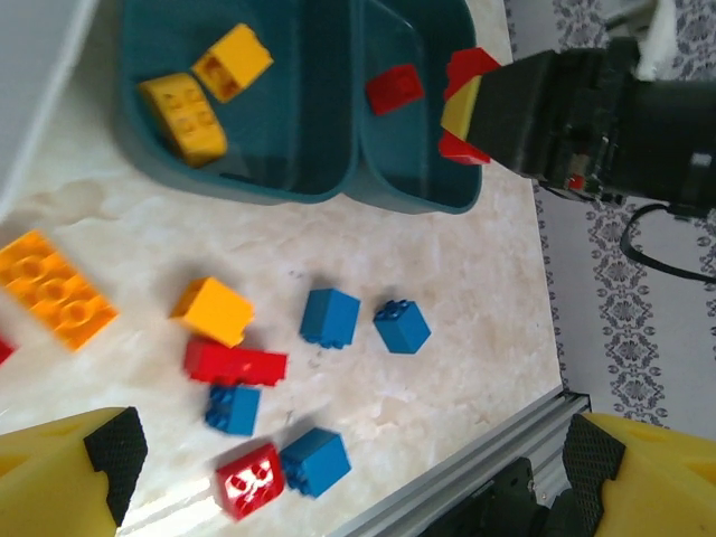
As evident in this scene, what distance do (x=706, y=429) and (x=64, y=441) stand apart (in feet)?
2.504

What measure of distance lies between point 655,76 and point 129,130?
0.267 meters

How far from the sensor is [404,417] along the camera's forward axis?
42.8 cm

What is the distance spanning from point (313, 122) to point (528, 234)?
1.295 feet

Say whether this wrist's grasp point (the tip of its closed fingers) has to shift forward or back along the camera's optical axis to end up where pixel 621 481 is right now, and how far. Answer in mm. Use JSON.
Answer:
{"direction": "back", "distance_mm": 18}

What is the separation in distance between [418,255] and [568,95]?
265 mm

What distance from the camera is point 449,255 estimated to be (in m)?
0.500

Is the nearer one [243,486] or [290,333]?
[243,486]

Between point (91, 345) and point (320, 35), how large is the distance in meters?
0.294

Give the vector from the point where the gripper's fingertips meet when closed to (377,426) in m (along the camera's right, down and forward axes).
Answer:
(0.024, 0.108, 0.311)

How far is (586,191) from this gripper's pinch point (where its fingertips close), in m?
0.179

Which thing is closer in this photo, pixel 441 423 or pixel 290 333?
pixel 290 333

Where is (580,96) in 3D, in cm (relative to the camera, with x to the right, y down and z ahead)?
(10.4, -7.9, 19.7)

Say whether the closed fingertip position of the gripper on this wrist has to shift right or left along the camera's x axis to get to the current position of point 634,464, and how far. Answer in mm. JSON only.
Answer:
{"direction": "right", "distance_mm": 47}

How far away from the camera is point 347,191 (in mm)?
390

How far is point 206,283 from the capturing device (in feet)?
0.921

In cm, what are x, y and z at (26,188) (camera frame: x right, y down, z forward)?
(-18.6, -4.8, 24.9)

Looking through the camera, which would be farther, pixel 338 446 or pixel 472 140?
pixel 338 446

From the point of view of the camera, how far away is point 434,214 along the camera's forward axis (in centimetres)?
49.0

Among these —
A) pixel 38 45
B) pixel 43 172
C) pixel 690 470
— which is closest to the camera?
pixel 690 470

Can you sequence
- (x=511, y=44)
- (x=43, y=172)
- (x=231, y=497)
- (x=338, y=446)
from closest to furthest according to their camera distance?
(x=43, y=172)
(x=231, y=497)
(x=338, y=446)
(x=511, y=44)

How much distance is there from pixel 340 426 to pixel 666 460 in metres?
0.330

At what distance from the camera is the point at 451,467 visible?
0.473m

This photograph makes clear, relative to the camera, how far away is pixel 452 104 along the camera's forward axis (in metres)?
0.251

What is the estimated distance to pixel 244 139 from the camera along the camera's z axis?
0.342m

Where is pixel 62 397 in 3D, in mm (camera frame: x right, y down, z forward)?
(-166, 72, 250)

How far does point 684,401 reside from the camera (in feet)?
1.983
